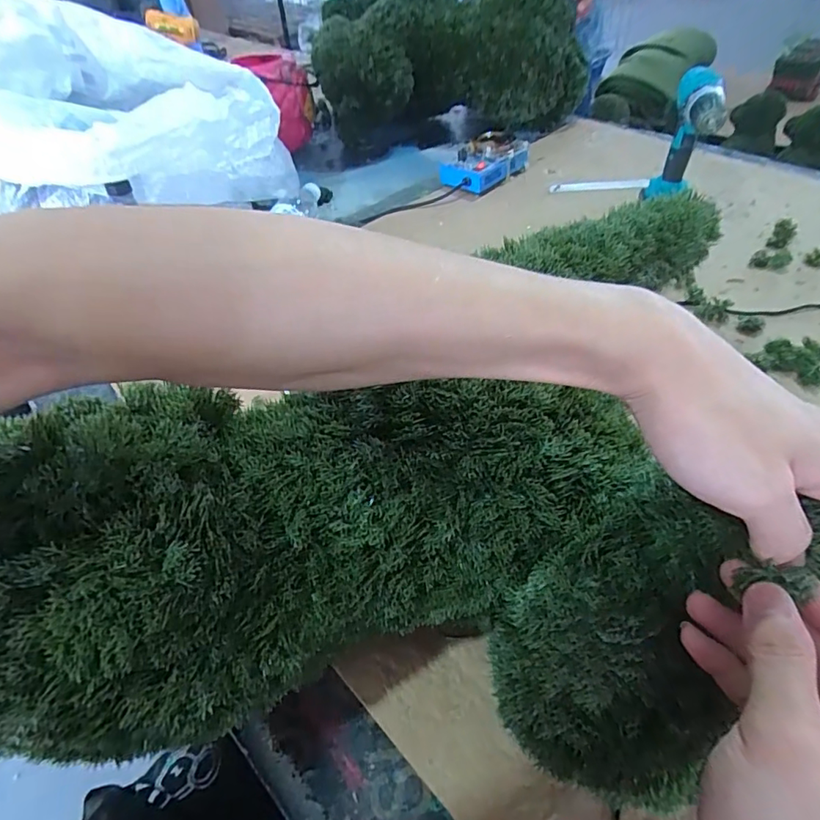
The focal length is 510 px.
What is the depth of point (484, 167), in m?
0.91
